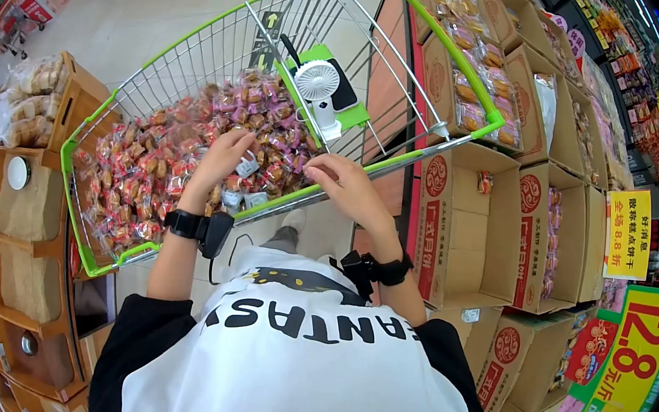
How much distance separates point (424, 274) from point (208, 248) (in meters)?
0.504

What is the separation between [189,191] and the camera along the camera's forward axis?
1.062 ft

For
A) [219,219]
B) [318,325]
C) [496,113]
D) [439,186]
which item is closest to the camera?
[318,325]

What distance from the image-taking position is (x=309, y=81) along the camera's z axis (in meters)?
0.465

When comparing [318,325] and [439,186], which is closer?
[318,325]

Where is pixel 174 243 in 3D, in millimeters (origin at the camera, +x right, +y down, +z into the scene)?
(-211, 51, 309)

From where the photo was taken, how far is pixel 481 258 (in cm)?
70.1

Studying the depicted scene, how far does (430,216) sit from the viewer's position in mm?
629

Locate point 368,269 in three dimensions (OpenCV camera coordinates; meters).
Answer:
(0.057, 0.091, 0.366)

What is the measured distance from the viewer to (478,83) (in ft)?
1.384

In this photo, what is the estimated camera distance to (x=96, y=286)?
0.958 metres

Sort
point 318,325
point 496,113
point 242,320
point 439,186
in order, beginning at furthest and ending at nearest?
point 439,186 → point 496,113 → point 318,325 → point 242,320

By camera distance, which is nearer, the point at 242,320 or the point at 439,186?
the point at 242,320

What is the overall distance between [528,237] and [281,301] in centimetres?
65.3

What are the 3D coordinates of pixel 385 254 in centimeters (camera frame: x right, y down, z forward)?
(7.6, 6.5, 34.2)

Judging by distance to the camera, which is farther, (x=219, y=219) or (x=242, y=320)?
(x=219, y=219)

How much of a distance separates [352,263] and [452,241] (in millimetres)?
459

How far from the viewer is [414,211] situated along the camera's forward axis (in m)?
0.693

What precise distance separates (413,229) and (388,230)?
0.384 metres

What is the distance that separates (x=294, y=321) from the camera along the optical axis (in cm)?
20.8

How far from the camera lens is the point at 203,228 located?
33.9 centimetres

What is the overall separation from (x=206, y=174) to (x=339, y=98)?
1.335 ft

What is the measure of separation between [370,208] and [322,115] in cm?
30.5
